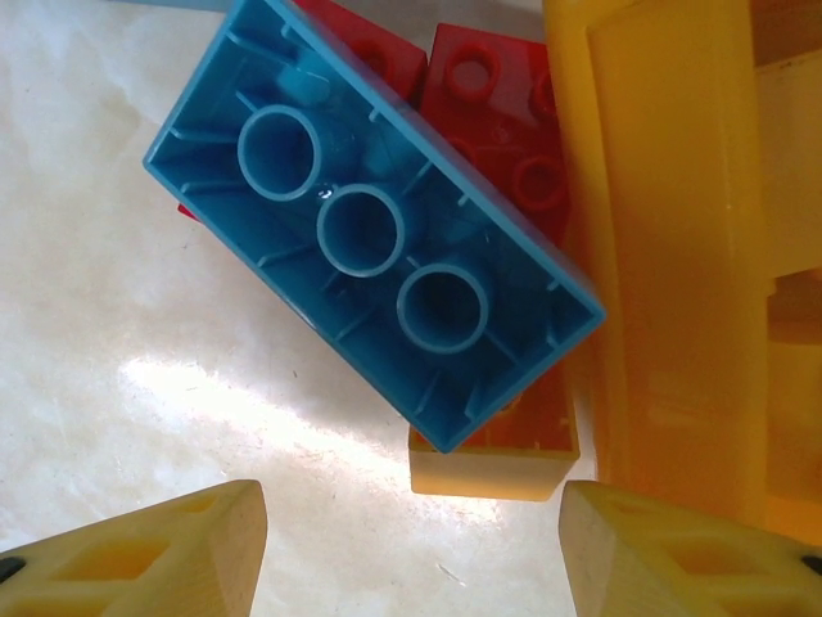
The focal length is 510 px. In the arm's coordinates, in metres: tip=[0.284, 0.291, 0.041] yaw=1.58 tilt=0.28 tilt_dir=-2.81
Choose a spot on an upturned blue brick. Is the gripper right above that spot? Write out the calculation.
Upturned blue brick: pixel (374, 246)
Going straight down, the gripper lands at: (418, 480)
Gap right in the image ≈ -0.006 m
Gap up in the image ≈ 0.048 m
Image right, in the arm's axes = (cos(yaw), sin(yaw)) = (cos(1.58), sin(1.58)) = (-0.009, 1.000)
Image up, in the arm's axes = (-sin(yaw), cos(yaw)) = (-1.000, -0.009)
Move = gap right · image right + gap up · image up = -0.006 · (-0.009, 1.000) + 0.048 · (-1.000, -0.009) = (-0.048, -0.006) m
New position = tip + move = (0.284, 0.291) + (-0.048, -0.006) = (0.236, 0.285) m
Length of the move = √((-0.048)² + (-0.006)²) = 0.048 m
Lined up (within 0.02 m)? 0.048 ≥ 0.02, so no
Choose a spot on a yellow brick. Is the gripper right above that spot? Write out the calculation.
Yellow brick: pixel (495, 455)
Going straight down, the gripper lands at: (418, 480)
Gap right in the image ≈ 0.015 m
Gap up in the image ≈ 0.008 m
Image right, in the arm's axes = (cos(yaw), sin(yaw)) = (cos(1.58), sin(1.58)) = (-0.009, 1.000)
Image up, in the arm's axes = (-sin(yaw), cos(yaw)) = (-1.000, -0.009)
Move = gap right · image right + gap up · image up = 0.015 · (-0.009, 1.000) + 0.008 · (-1.000, -0.009) = (-0.008, 0.015) m
New position = tip + move = (0.284, 0.291) + (-0.008, 0.015) = (0.276, 0.306) m
Length of the move = √((-0.008)² + 0.015²) = 0.017 m
Lined up (within 0.02 m)? 0.017 < 0.02, so yes
